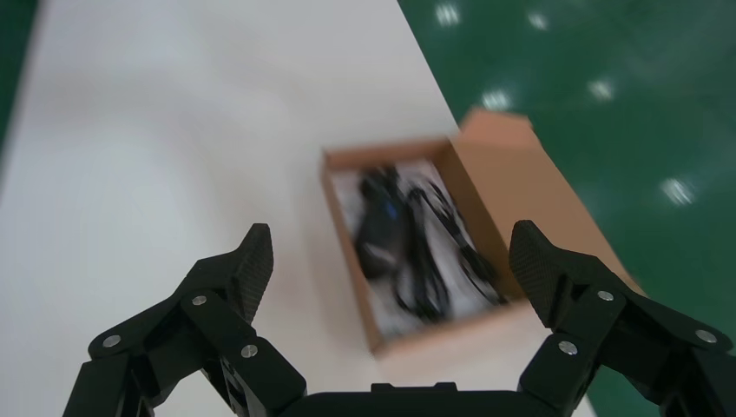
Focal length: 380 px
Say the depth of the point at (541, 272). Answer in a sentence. The picture puts the point at (541, 272) at a depth of 122 mm.
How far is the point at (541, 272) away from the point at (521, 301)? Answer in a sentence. As the crow flies, the point at (541, 272) to the point at (521, 301) is 357 mm.
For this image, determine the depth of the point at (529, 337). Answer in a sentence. The distance from the camera to the point at (529, 337) is 464 mm.
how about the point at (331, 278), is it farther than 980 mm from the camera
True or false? False.
